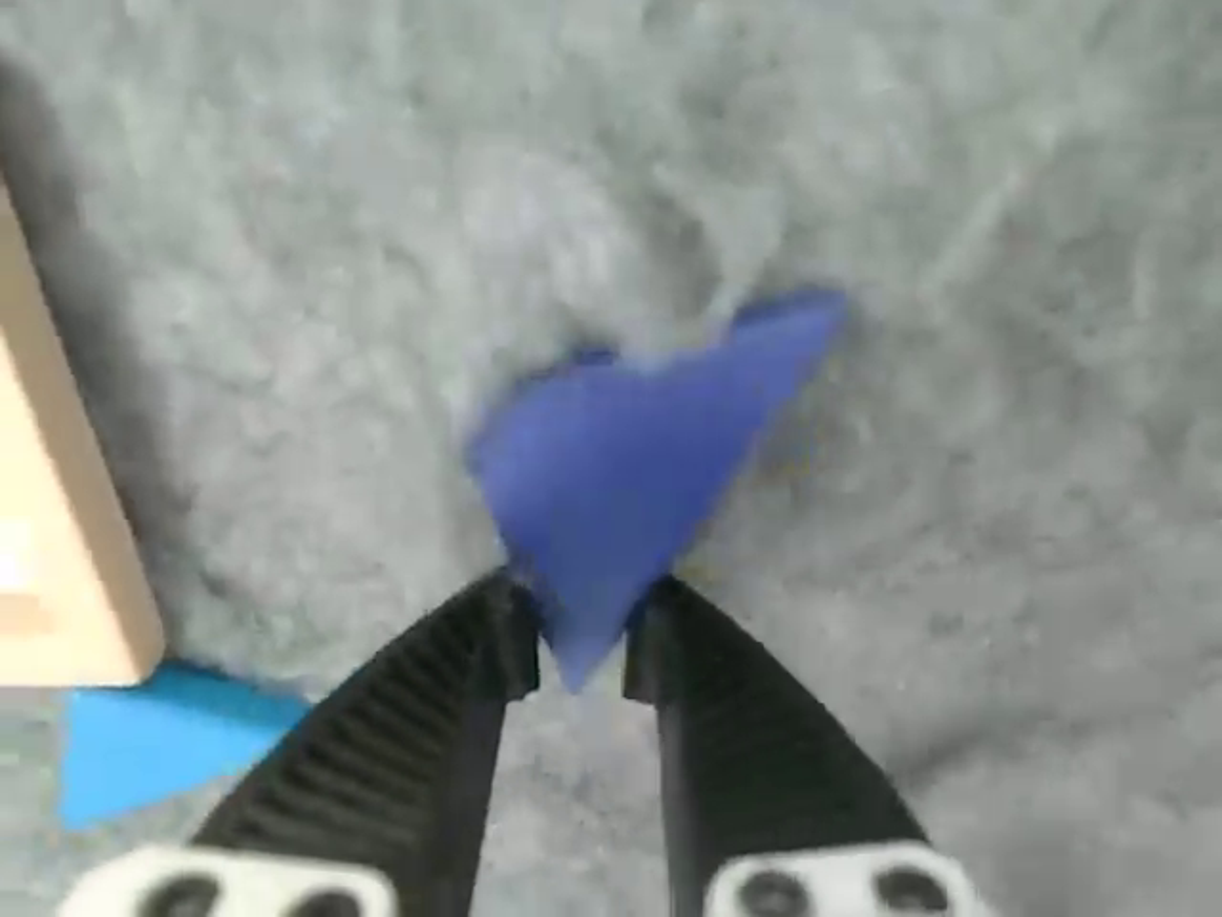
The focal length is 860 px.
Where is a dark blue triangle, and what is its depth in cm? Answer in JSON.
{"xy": [631, 449], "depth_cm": 10.5}
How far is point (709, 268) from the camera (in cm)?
10.0
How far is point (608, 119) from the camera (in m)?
0.093
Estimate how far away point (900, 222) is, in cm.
9.7
